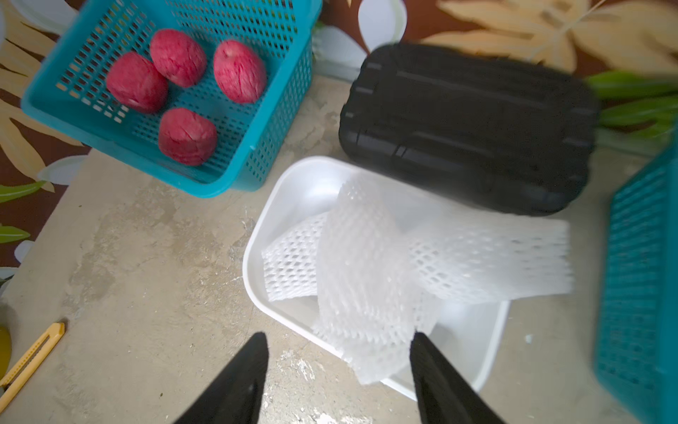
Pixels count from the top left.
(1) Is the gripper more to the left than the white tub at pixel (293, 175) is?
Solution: no
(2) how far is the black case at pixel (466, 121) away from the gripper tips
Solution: 242 mm
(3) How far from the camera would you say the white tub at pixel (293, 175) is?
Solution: 270 mm
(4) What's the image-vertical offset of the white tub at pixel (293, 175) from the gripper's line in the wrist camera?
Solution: up 1 mm
